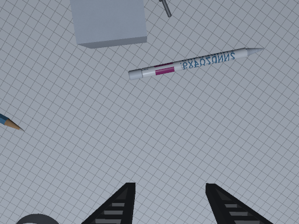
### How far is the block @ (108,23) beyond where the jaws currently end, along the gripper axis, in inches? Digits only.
4.1

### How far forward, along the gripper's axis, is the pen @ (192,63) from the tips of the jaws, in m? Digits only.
0.155

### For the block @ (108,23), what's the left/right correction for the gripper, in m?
left by 0.044

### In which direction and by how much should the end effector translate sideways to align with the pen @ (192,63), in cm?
right by 3.3

